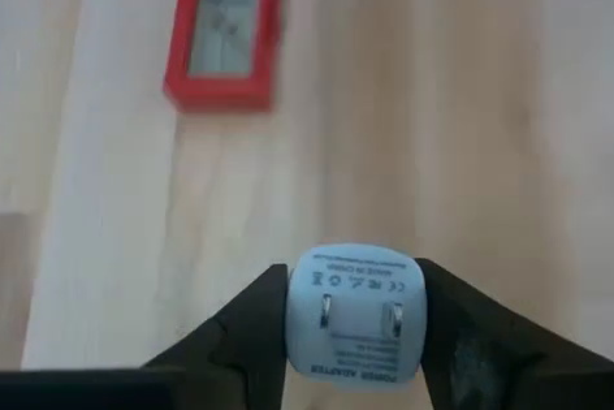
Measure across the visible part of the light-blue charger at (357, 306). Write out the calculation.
Actual size ≈ 2.9 cm
Opposite edges: (351, 383), (362, 244)
Size in the image = sqrt((362 - 351)^2 + (383 - 244)^2) = 139 px
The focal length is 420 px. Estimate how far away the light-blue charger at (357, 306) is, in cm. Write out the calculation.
Distance from the camera = focal length * actual size / size in the image = 420 * 2.9 / 139 = 8.8 cm
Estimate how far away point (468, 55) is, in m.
0.159
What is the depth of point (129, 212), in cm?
15.1
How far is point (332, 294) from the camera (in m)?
0.088
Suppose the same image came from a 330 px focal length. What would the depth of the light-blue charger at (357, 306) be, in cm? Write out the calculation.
Distance from the camera = focal length * actual size / size in the image = 330 * 2.9 / 139 = 6.9 cm
